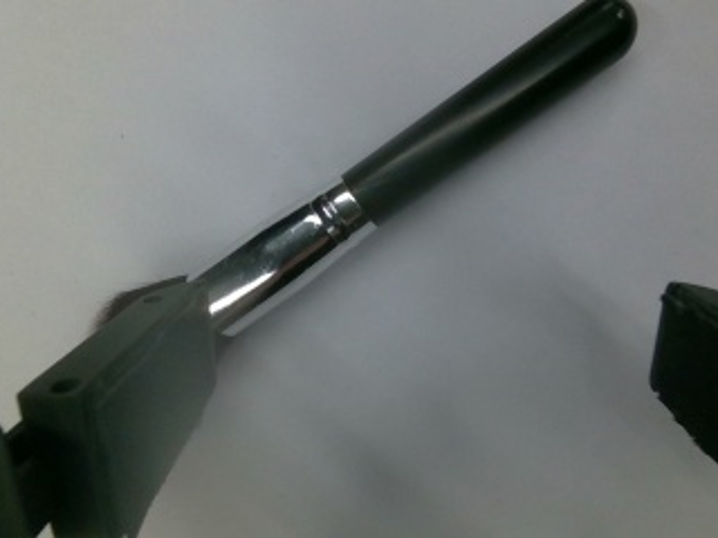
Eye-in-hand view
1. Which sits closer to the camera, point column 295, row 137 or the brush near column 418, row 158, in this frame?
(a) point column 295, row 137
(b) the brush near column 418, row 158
b
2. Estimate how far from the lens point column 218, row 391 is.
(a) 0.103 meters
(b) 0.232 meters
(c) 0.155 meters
c
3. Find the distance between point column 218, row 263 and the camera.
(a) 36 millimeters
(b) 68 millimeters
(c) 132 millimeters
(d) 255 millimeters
c
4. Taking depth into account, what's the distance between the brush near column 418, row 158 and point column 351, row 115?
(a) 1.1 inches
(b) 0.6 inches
a
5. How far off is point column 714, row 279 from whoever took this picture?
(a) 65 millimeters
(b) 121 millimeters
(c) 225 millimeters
b
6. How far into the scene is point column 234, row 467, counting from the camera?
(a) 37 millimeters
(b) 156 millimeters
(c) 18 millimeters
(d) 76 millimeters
b
